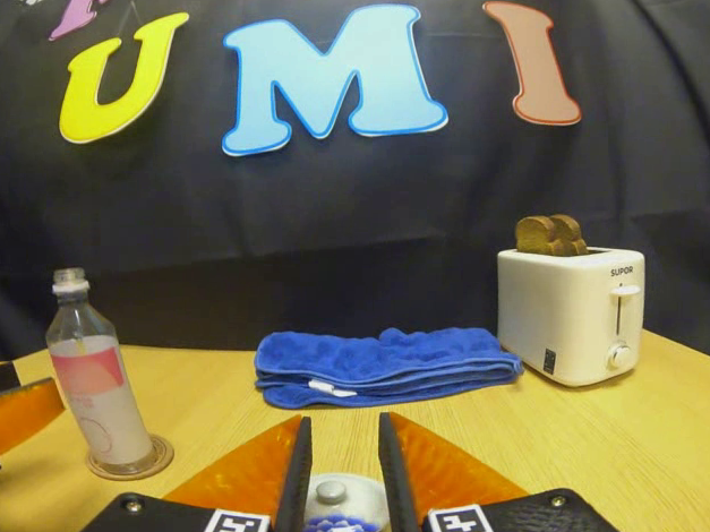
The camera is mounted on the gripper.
Q: distance between the folded blue towel at pixel column 384, row 365 and the white toaster at pixel column 571, row 312 in cm? No need to be exact.
Answer: The distance is about 23 cm.
At what distance from the camera does the white toaster at pixel column 571, row 312 appear in cm? No need to be exact.
Answer: Close to 34 cm.
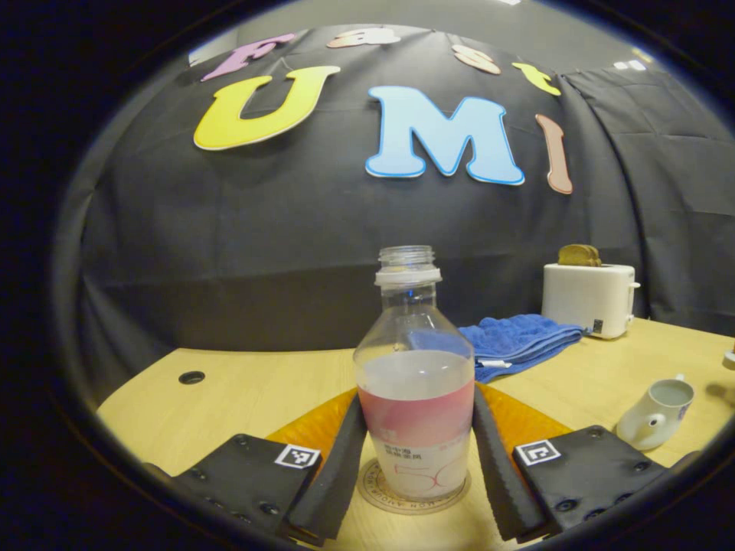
Q: distance between the toaster at pixel column 590, row 301 and the spot at pixel column 406, row 319 in cm? No need to be exact.
Answer: The distance is about 54 cm.
At what distance from the camera does the toaster at pixel column 590, row 301 appear in cm? No need to be exact.
Answer: Close to 37 cm.
